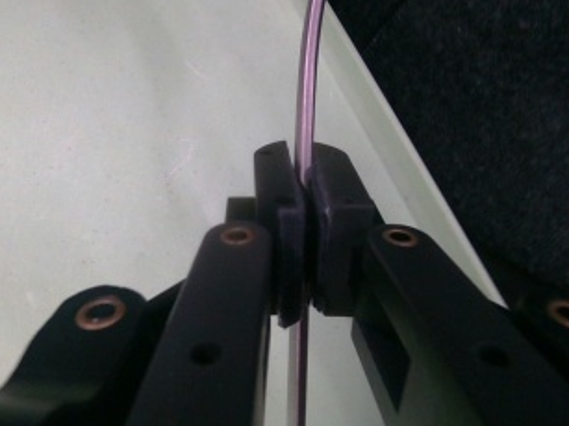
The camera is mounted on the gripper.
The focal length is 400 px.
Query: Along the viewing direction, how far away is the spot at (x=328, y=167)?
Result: 9.5 centimetres
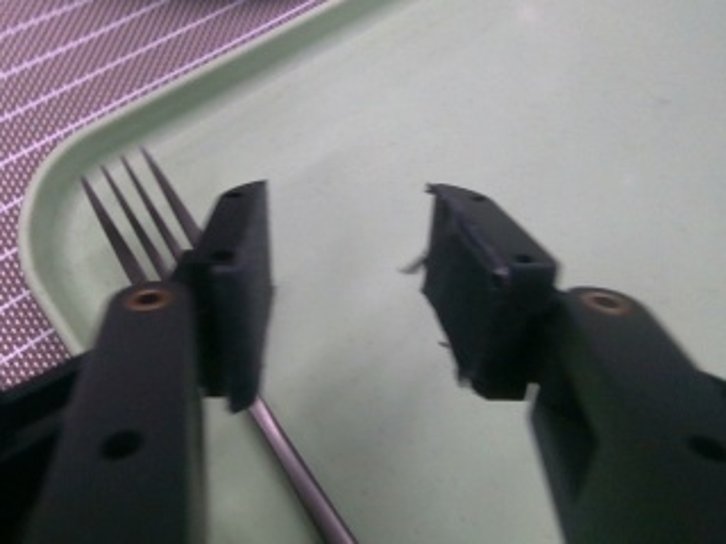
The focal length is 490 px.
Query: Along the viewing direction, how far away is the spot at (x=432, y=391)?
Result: 14.5 centimetres
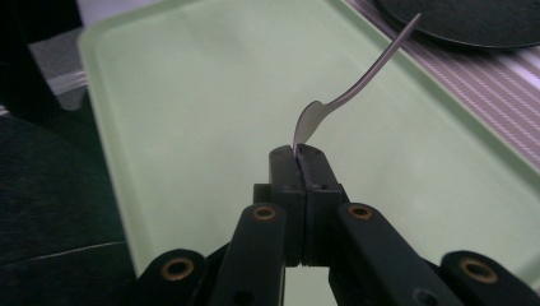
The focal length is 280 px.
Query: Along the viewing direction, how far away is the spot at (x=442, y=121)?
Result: 22.6 centimetres
